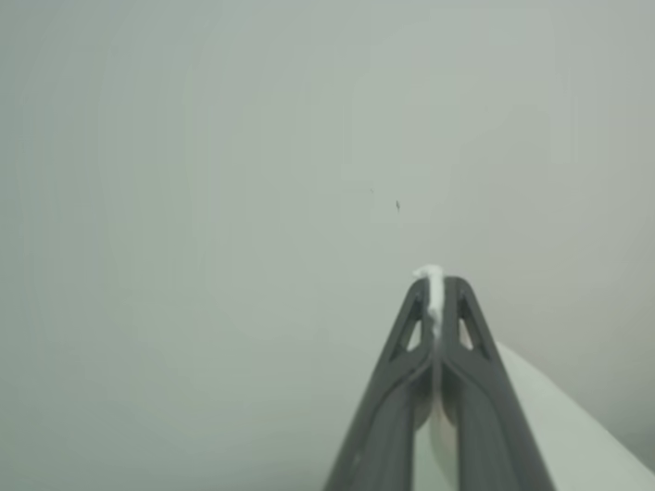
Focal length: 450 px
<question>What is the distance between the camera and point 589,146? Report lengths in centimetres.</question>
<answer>48.3 cm</answer>
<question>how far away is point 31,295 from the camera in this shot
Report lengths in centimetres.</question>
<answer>50.4 cm</answer>
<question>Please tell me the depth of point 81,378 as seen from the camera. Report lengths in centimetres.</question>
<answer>51.8 cm</answer>
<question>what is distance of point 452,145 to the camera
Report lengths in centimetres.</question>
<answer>48.3 cm</answer>
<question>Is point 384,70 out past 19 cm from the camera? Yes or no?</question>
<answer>Yes</answer>
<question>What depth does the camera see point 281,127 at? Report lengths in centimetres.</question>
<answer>47.9 cm</answer>
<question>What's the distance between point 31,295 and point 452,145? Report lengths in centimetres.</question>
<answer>45.5 cm</answer>
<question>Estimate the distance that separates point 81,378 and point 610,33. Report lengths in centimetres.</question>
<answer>68.7 cm</answer>
